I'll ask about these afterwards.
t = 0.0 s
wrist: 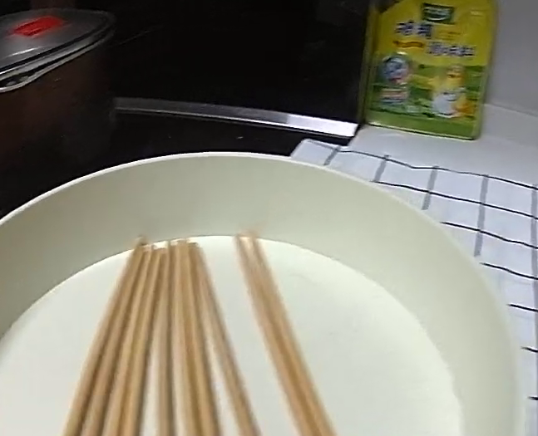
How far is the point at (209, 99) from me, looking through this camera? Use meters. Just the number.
0.593

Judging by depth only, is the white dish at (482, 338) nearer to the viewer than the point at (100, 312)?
Yep

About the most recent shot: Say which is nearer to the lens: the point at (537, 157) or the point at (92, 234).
point at (92, 234)

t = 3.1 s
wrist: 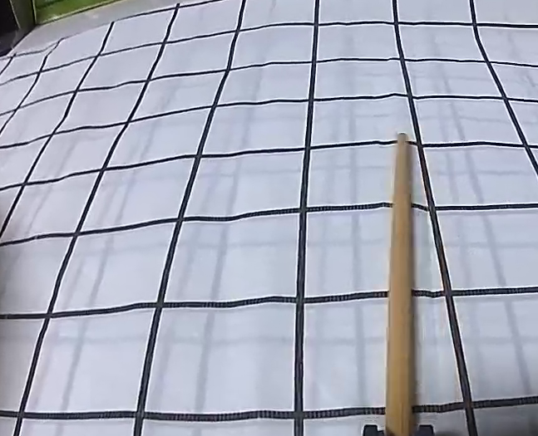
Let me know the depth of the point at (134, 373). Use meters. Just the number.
0.149

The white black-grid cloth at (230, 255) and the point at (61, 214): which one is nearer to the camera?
white black-grid cloth at (230, 255)

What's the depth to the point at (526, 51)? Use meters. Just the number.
0.258

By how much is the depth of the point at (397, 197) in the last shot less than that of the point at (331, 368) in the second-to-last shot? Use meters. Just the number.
0.065

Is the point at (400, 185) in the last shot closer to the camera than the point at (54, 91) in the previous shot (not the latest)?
Yep

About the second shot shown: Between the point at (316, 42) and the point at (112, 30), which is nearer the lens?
point at (316, 42)

